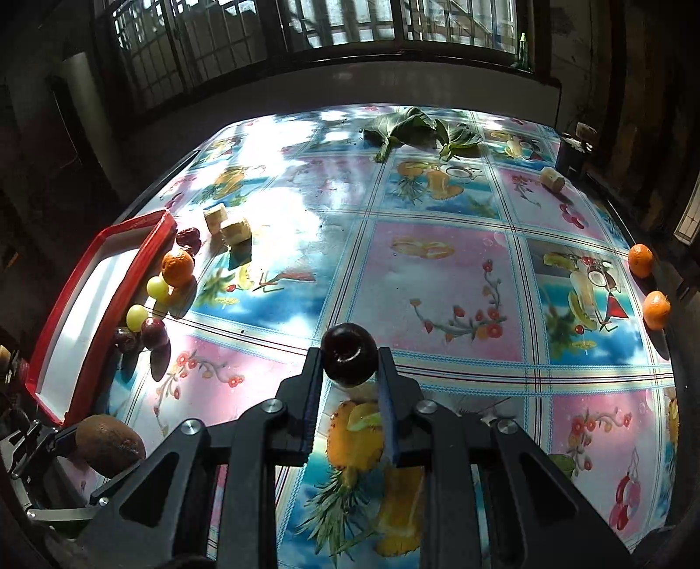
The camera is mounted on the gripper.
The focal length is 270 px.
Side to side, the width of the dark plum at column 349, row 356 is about 0.024 metres.
